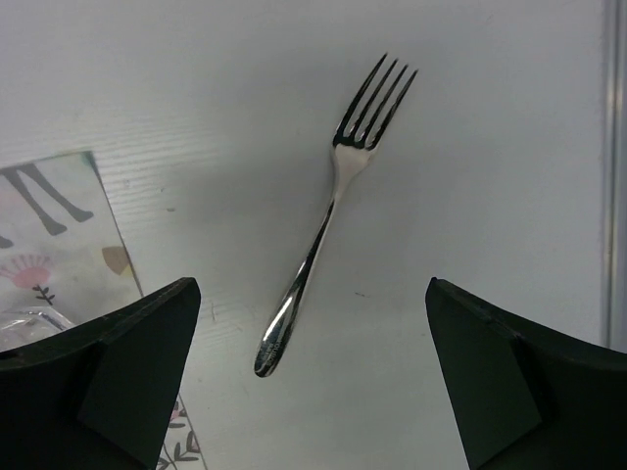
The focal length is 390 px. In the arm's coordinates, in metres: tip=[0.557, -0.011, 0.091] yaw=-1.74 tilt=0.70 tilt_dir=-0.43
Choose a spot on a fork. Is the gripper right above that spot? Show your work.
Fork: pixel (356, 142)
Going straight down, the gripper lands at: (284, 247)
Offset right in the picture ≈ 0.042 m
Offset up in the picture ≈ 0.059 m
Picture right, in the arm's axes = (cos(yaw), sin(yaw)) = (cos(-1.74), sin(-1.74)) = (-0.168, -0.986)
Picture up, in the arm's axes = (-sin(yaw), cos(yaw)) = (0.986, -0.168)
Move = offset right × picture right + offset up × picture up = 0.042 × (-0.168, -0.986) + 0.059 × (0.986, -0.168) = (0.051, -0.051) m
Target = tip + move = (0.557, -0.011) + (0.051, -0.051) = (0.608, -0.062) m
Distance to move = √(0.051² + (-0.051)²) = 0.072 m
Lined up (within 0.02 m)? 0.072 ≥ 0.02, so no
